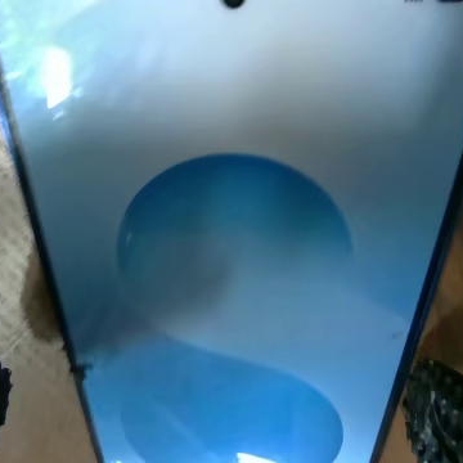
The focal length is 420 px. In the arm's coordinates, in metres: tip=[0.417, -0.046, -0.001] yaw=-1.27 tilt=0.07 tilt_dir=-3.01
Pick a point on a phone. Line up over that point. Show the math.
Phone: pixel (242, 134)
Going straight down, the gripper lands at: (206, 371)
Offset right in the image ≈ 0.005 m
Offset up in the image ≈ 0.057 m
Image right, in the arm's axes = (cos(yaw), sin(yaw)) = (cos(-1.27), sin(-1.27)) = (0.296, -0.955)
Image up, in the arm's axes = (-sin(yaw), cos(yaw)) = (0.955, 0.296)
Move = offset right · image right + offset up · image up = 0.005 · (0.296, -0.955) + 0.057 · (0.955, 0.296) = (0.056, 0.012) m
Target = tip + move = (0.417, -0.046) + (0.056, 0.012) = (0.473, -0.034) m
Distance to move = √(0.056² + 0.012²) = 0.057 m
Already lined up (within 0.02 m)? 0.057 ≥ 0.02, so no
